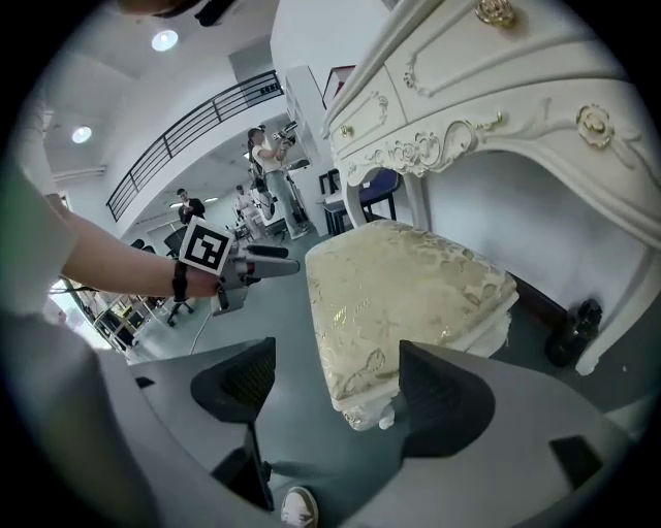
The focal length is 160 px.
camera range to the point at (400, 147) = 20.6cm
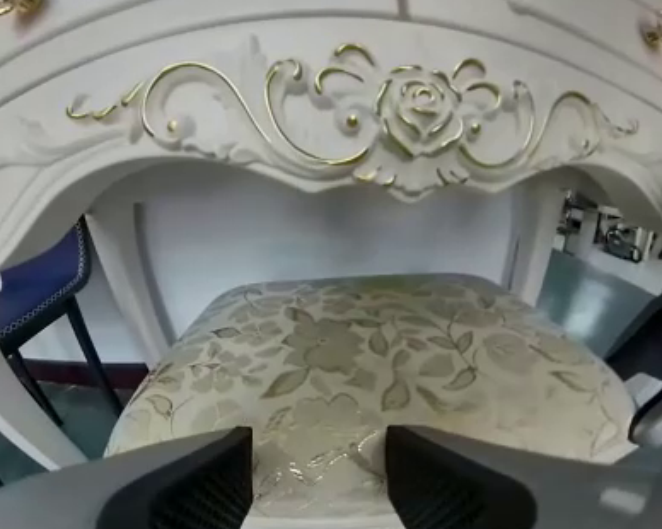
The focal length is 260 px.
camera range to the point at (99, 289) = 54.0cm
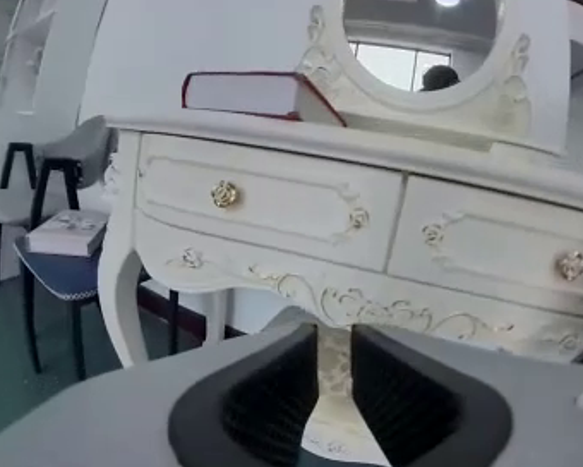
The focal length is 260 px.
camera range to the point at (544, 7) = 37.8cm
